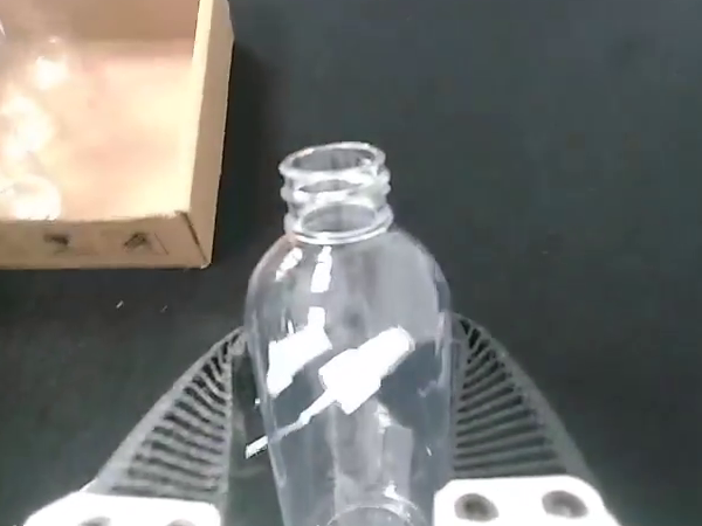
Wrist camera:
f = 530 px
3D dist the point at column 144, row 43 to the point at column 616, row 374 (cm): 30.8
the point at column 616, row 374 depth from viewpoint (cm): 23.9
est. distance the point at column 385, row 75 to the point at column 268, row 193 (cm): 10.3
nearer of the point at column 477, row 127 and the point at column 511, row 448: point at column 511, row 448
